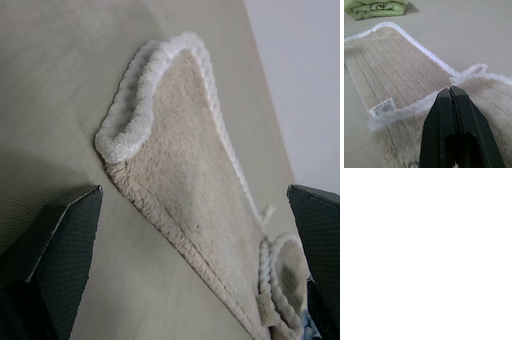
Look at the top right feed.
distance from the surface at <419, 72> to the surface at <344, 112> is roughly 0.087 metres
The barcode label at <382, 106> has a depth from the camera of 0.118 metres.
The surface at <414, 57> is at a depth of 0.192 metres.
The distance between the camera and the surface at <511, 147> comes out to 0.073 metres.
